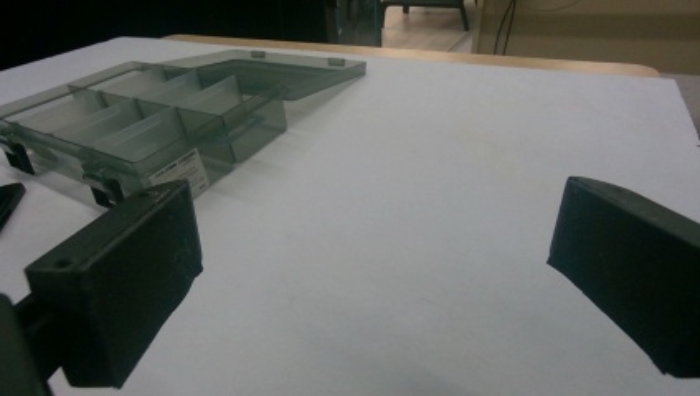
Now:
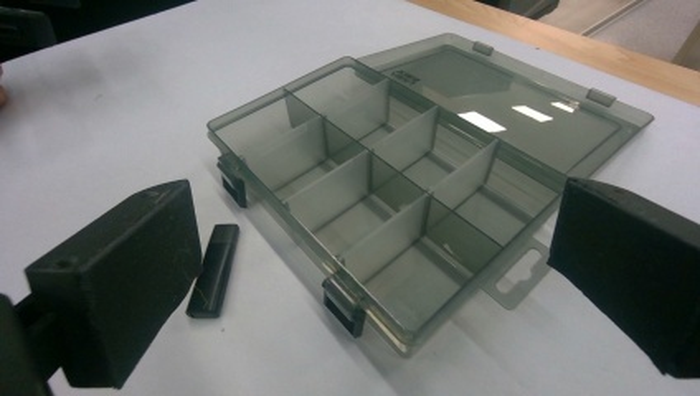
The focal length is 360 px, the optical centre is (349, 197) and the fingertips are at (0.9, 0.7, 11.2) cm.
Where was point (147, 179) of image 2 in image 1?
out of view
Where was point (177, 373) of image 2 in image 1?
out of view
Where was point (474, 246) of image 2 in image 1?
[204, 124]
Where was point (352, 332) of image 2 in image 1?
[109, 203]
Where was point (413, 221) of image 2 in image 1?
[175, 130]
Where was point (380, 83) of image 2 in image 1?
[151, 69]
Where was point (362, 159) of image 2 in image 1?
[128, 104]
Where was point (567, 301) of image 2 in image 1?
[298, 159]
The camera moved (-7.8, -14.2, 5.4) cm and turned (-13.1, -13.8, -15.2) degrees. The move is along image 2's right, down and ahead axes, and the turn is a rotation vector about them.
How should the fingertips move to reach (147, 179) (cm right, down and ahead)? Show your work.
Match in image 1: out of view, so can't triangulate
Depth ≈ 27.2 cm
Right of the camera = (x - centre x) × depth / focal length = (147 - 349) × 27.2 / 360 = -15.3 cm
Down from the camera = (y - centre y) × depth / focal length = (179 - 197) × 27.2 / 360 = -1.4 cm
From the fingertips = (right, down, depth) - fingertips = (-15.3, -1.4, 27.2) - (0.9, 0.7, 11.2) = (-16.2, -2.1, 16.0) cm
If I closed now, would that point be between the fingertips? no
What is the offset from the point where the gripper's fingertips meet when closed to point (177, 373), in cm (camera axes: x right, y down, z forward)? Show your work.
Match in image 1: out of view, so can't triangulate
Depth ≈ 18.0 cm
Right of the camera = (x - centre x) × depth / focal length = (177 - 349) × 18.0 / 360 = -8.6 cm
Down from the camera = (y - centre y) × depth / focal length = (373 - 197) × 18.0 / 360 = 8.8 cm
From the fingertips = (right, down, depth) - fingertips = (-8.6, 8.8, 18.0) - (0.9, 0.7, 11.2) = (-9.5, 8.1, 6.8) cm
If I closed now, would that point be between the fingertips? no
